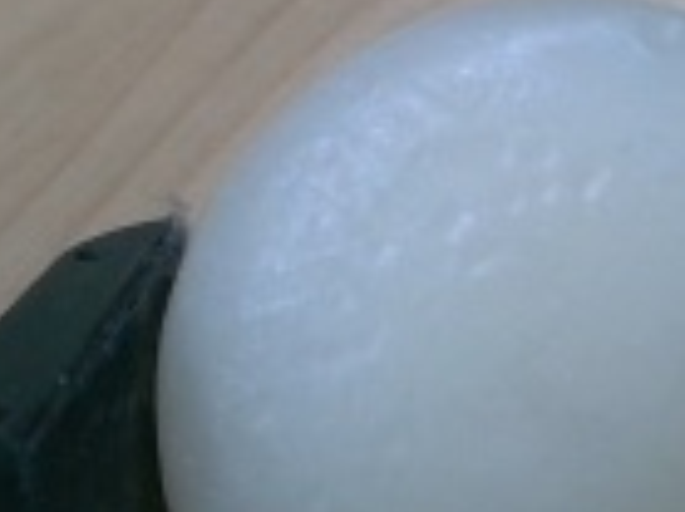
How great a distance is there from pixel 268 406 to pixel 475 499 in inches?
0.64

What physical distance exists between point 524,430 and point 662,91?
27 mm

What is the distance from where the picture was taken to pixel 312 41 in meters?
0.214

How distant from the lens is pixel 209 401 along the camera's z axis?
0.264 feet

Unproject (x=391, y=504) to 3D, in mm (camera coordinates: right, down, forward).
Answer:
(4, 17, 74)

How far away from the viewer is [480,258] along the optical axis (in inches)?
2.90

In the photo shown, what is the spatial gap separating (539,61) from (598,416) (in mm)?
26

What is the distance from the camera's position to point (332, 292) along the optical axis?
77mm

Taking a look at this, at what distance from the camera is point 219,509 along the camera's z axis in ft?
0.263

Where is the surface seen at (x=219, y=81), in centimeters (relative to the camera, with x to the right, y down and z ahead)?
(-2.4, -3.5, 21.4)

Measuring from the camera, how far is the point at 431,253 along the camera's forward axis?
0.075 metres

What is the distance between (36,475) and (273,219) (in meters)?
0.024

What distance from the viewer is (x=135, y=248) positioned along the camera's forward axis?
0.093m

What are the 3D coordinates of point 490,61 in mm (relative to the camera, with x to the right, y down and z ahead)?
(11, -15, 79)

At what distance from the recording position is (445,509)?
2.87 inches

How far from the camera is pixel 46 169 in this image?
0.214m
